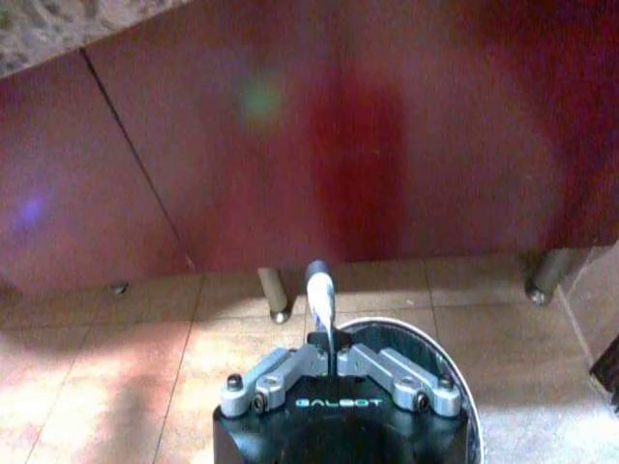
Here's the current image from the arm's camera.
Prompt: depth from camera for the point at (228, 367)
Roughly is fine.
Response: Roughly 77 centimetres

